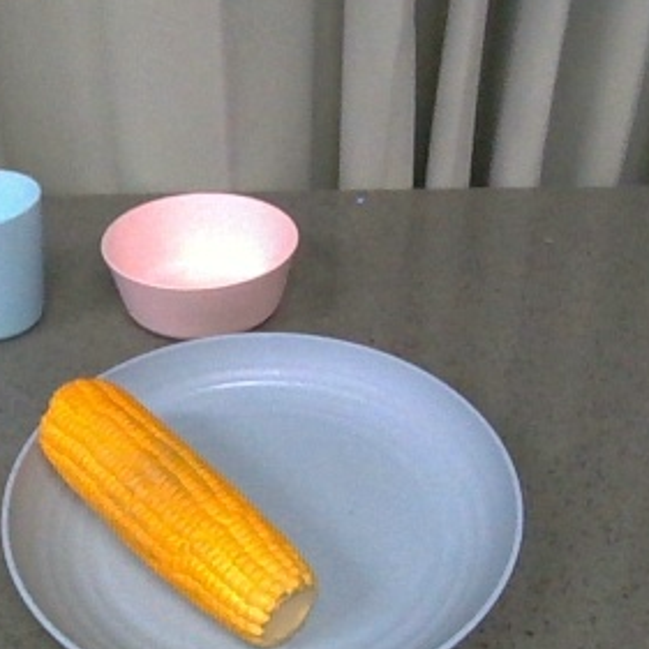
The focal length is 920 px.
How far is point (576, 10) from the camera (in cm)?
65.7
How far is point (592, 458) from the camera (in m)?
0.465
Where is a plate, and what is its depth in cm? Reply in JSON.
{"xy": [359, 451], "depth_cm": 45.8}
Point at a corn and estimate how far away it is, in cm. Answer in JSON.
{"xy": [174, 509], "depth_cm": 37.2}
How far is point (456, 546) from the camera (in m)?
0.399
